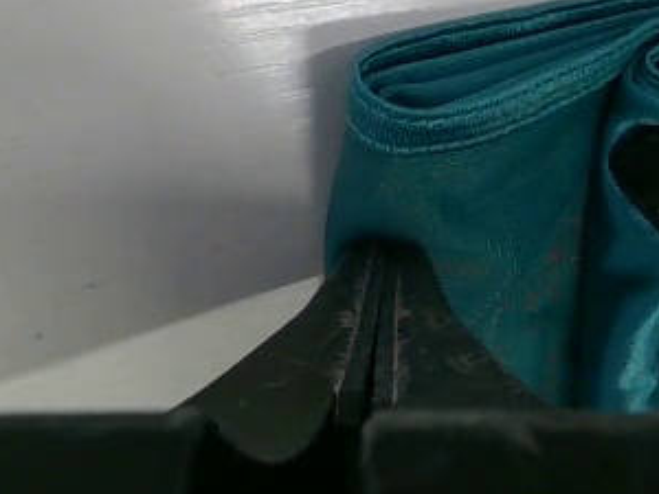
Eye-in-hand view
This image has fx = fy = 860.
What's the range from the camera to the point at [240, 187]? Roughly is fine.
The z-distance from the camera to the point at [240, 187] is 138 mm.

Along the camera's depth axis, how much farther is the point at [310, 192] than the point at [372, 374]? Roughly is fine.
How much farther the point at [310, 192] is than the point at [372, 374] from the camera: 53 mm.

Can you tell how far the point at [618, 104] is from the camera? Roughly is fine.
The distance from the camera to the point at [618, 104] comes out to 148 mm.

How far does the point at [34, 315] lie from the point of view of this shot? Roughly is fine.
Relative to the camera, the point at [34, 315] sits at a depth of 138 mm.

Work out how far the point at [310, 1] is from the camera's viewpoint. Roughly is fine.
From the lens, the point at [310, 1] is about 123 mm away.

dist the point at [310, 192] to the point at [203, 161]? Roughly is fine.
Measured point to point, the point at [310, 192] and the point at [203, 161] are 20 mm apart.

